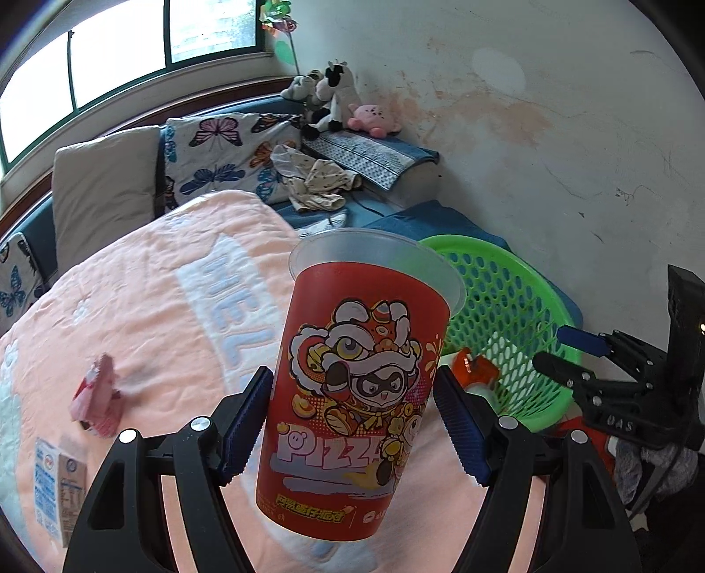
Q1. Is pixel (341, 72) out past 30 cm from the camera?
A1. Yes.

Q2. Is pixel (429, 454) out past 41 cm from the camera?
A2. No.

Q3. Is pixel (503, 215) out past 40 cm from the camera?
A3. Yes.

Q4. Is pixel (285, 246) out past 60 cm from the camera?
A4. No.

